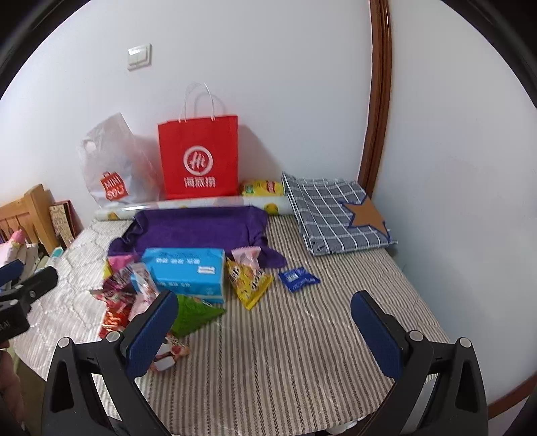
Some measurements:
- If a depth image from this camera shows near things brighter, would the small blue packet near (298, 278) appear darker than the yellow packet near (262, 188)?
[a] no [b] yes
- a
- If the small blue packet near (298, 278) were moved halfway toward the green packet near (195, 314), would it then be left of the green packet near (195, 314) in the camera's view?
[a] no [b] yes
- a
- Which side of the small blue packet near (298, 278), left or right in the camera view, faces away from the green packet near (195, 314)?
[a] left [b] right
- b
